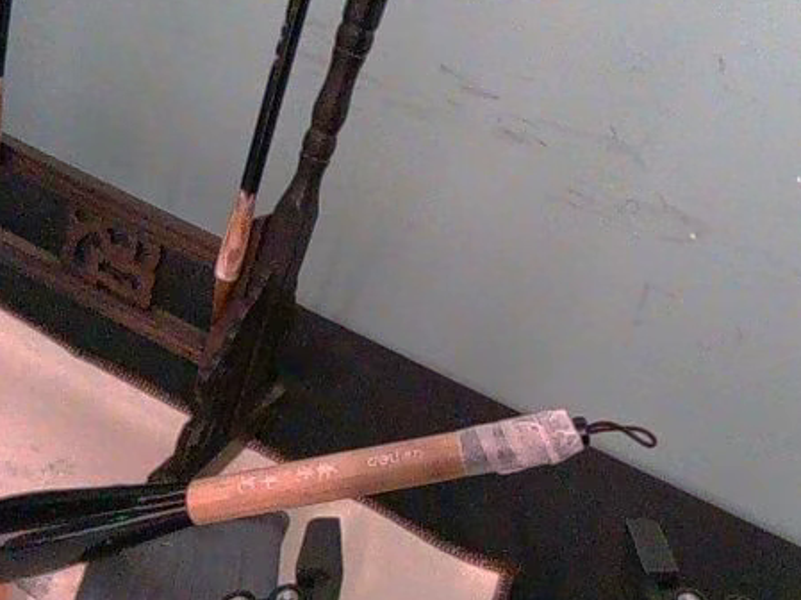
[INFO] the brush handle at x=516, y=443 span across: 12 mm
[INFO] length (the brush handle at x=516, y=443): 114 mm
